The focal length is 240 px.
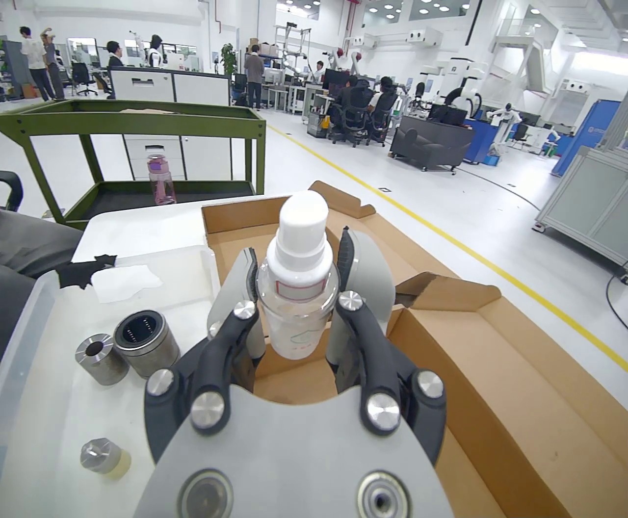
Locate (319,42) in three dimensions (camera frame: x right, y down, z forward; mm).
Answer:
(410, -5650, 6059)

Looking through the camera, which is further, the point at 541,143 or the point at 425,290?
the point at 541,143

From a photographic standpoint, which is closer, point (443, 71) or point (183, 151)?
point (183, 151)

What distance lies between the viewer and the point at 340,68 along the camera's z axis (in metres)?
4.73

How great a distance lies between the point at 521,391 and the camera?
0.854 ft

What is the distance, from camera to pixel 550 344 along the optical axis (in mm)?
343

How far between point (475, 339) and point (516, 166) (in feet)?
23.46

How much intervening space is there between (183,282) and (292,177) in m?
2.42

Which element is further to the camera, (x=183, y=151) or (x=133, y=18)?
(x=133, y=18)

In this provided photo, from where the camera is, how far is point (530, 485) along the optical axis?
6.91 inches

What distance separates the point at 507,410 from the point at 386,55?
8005 millimetres

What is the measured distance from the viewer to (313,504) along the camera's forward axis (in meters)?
0.04

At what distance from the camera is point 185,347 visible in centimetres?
31.2

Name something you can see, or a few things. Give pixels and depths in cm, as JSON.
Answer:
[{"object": "green cart", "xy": [146, 122], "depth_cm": 61.8}, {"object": "white paper scrap", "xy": [126, 281], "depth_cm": 30.5}, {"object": "bottle", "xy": [298, 274], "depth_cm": 9.1}]

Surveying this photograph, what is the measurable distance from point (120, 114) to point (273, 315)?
0.77 metres

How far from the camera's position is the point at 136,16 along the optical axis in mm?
5231

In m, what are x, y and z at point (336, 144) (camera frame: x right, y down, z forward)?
(0.571, -1.920, 4.201)

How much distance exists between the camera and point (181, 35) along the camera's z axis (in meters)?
5.74
